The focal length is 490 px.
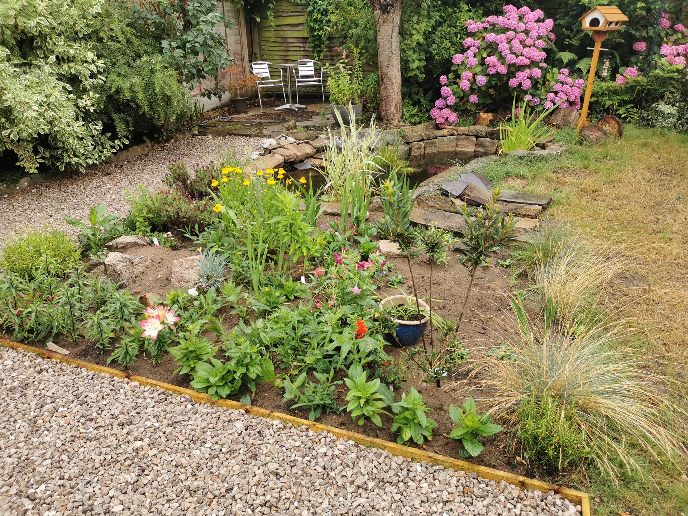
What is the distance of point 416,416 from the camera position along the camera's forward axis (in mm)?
1985

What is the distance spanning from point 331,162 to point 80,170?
268cm

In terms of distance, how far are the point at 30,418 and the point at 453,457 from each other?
183 cm

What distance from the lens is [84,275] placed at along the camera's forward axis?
2986mm

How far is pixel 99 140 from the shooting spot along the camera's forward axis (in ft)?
17.4

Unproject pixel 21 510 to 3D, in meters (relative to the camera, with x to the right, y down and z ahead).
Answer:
(-1.13, 0.88, 1.71)

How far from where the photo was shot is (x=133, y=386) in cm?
233

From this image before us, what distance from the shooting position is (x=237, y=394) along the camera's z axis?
7.55 feet

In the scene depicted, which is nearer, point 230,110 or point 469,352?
point 469,352

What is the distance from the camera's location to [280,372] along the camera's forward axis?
2.38 meters

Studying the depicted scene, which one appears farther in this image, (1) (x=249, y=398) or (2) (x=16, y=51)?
(2) (x=16, y=51)

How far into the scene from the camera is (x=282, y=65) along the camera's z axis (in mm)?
9023

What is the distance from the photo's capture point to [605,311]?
2.72m

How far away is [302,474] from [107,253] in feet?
7.31

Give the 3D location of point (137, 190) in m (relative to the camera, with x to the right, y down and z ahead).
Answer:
(-2.09, -0.68, 4.92)

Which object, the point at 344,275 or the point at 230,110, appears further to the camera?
the point at 230,110

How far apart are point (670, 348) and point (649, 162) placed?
11.9 feet

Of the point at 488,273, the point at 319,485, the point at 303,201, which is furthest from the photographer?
the point at 303,201

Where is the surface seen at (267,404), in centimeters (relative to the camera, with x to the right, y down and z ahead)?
(-35, 67, 225)

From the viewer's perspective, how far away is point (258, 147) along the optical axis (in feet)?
21.2

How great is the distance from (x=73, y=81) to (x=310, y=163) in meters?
2.75

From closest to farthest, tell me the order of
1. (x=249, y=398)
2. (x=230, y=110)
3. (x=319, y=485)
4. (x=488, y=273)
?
(x=319, y=485), (x=249, y=398), (x=488, y=273), (x=230, y=110)

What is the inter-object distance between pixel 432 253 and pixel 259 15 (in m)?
9.45
